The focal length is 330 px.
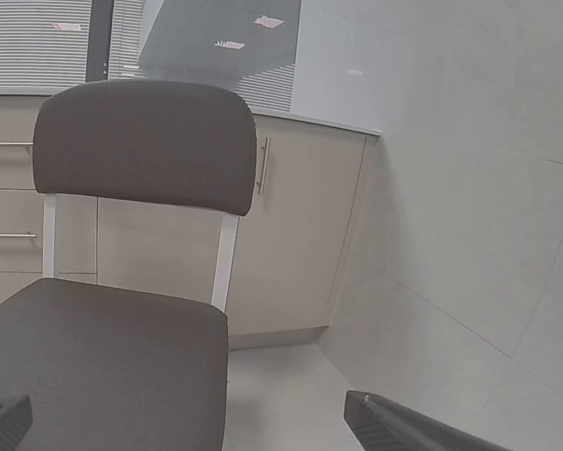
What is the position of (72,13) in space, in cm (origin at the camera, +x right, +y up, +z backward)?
(-68.3, 77.0, -89.0)

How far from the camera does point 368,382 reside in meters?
1.01

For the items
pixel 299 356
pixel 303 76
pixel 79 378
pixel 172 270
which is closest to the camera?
pixel 79 378

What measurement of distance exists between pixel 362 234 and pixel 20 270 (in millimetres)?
1006

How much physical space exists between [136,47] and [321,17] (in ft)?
2.41

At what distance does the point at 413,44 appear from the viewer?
34.57 inches

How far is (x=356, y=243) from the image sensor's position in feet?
3.62

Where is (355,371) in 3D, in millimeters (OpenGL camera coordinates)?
(260, -468, -1062)

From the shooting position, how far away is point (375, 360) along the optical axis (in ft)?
3.27

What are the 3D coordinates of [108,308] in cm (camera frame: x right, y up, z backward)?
(-26.3, -13.1, -45.6)

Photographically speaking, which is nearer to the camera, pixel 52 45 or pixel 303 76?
pixel 52 45

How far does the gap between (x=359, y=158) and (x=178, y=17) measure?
84.0 cm

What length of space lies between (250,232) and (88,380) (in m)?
0.65

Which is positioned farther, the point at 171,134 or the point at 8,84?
the point at 8,84

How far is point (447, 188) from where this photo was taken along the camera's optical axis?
818mm

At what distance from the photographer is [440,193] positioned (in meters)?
0.84

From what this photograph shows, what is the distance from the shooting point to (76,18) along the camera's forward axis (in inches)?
35.52

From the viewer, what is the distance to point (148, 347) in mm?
390

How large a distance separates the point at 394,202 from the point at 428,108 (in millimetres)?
272

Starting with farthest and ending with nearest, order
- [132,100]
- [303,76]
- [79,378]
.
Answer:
[303,76]
[132,100]
[79,378]

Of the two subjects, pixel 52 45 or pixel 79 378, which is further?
pixel 52 45

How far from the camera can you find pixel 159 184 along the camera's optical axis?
1.680ft

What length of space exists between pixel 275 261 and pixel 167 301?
1.618ft
